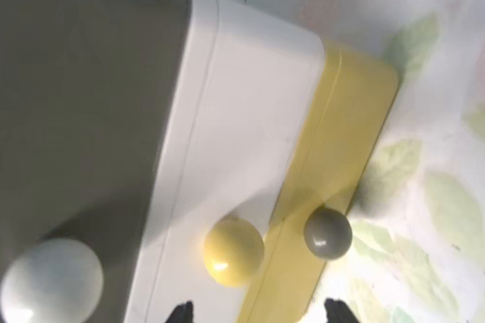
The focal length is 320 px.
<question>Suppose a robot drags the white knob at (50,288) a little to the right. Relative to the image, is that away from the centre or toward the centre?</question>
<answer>toward the centre</answer>
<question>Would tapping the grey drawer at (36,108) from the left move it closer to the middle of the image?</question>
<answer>yes</answer>
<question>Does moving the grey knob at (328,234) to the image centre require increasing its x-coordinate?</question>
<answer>no</answer>
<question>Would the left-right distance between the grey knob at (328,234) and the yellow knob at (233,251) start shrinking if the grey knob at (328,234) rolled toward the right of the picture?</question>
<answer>no</answer>
